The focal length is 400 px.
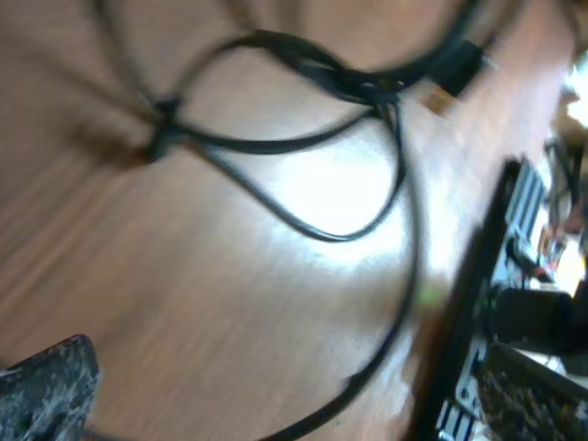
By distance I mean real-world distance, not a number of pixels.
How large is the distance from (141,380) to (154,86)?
0.587 ft

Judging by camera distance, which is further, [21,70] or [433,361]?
[433,361]

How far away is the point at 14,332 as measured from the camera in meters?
0.200

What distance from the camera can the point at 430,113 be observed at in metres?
0.405

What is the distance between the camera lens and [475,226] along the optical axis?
437 millimetres

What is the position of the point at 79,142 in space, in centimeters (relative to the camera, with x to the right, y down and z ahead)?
(-12.1, -4.4, 22.3)

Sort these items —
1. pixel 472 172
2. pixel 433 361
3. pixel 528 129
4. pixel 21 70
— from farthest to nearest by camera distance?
1. pixel 528 129
2. pixel 472 172
3. pixel 433 361
4. pixel 21 70

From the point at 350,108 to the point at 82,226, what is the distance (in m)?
0.229

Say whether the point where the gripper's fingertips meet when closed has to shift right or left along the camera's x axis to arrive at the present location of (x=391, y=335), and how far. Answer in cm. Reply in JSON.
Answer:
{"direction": "right", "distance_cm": 8.7}

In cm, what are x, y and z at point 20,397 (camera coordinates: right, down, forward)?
(-4.7, 3.0, 6.8)

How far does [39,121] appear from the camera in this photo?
0.213 metres

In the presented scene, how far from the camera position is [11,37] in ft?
0.686

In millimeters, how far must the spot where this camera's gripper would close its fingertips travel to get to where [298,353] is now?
211

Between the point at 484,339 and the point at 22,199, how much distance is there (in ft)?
1.288

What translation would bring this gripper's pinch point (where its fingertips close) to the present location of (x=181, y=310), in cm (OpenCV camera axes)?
(-7.0, 2.3, 15.4)

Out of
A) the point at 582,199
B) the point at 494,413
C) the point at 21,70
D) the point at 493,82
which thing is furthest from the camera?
the point at 582,199

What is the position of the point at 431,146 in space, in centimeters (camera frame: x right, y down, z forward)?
(14.0, -7.5, 40.2)

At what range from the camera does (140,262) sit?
237mm

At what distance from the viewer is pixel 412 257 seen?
1.227ft

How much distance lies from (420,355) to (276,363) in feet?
0.525

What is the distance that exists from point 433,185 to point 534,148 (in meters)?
0.235

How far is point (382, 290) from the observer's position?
349 millimetres

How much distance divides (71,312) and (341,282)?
0.192 m

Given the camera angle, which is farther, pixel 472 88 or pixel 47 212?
pixel 472 88

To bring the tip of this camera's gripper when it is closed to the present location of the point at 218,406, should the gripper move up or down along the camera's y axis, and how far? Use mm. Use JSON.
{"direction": "down", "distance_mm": 87}

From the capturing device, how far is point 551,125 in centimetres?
56.7

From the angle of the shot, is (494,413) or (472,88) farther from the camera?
(472,88)
